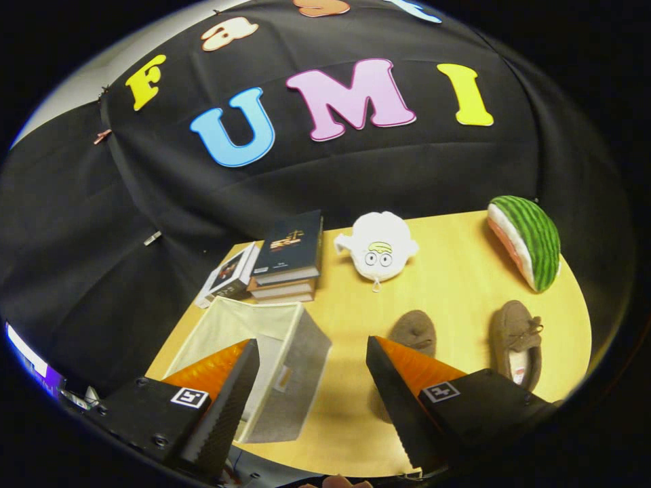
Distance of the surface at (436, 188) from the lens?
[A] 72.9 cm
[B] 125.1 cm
[A]
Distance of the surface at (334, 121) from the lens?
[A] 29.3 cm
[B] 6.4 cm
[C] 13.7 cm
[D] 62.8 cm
[D]
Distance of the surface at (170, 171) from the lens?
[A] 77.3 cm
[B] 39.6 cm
[A]
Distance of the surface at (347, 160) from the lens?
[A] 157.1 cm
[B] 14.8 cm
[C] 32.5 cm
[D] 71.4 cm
[D]
